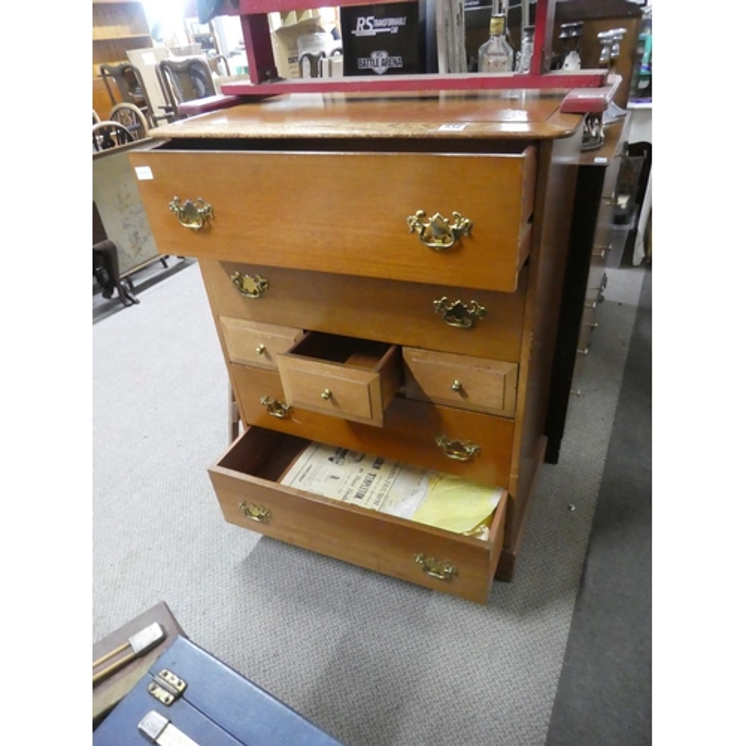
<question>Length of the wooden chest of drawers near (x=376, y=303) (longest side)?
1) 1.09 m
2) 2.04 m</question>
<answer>1</answer>
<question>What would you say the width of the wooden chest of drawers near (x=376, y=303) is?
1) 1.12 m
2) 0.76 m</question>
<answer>2</answer>
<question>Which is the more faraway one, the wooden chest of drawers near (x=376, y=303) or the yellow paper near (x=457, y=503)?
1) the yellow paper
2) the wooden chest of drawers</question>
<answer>1</answer>
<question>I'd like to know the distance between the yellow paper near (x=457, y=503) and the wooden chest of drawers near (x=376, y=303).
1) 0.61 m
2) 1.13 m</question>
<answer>1</answer>
